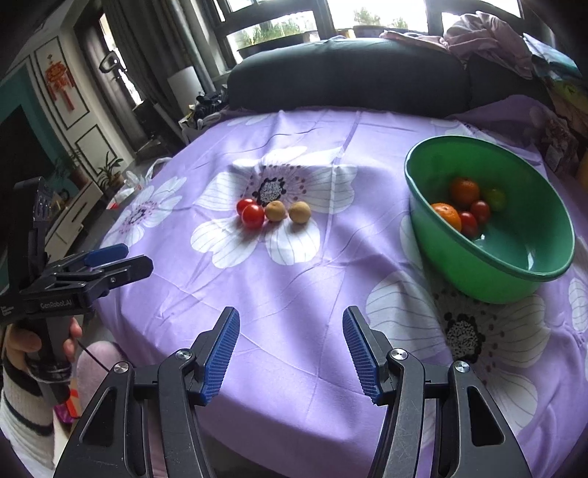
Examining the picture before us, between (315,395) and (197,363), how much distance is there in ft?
0.319

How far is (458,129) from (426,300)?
41.7 cm

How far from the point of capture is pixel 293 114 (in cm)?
51.3

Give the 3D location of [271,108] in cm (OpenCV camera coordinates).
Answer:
(-6.7, -44.5, 59.6)

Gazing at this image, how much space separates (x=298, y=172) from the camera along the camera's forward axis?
0.967 ft

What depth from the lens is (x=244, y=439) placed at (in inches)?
4.95

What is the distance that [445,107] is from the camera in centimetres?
37.9

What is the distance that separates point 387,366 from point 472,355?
0.127m

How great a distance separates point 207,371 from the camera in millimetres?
69

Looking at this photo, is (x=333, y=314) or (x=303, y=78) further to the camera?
(x=303, y=78)

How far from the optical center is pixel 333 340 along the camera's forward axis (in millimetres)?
157

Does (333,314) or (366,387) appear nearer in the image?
(366,387)

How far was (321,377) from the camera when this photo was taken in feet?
0.462

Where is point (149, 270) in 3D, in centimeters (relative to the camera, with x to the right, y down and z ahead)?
(-11.4, 1.4, 15.4)

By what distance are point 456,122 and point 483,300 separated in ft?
1.411

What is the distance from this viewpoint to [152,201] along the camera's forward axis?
413mm

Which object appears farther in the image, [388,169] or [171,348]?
[388,169]

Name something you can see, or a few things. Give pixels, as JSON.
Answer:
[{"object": "green bowl", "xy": [515, 268]}]
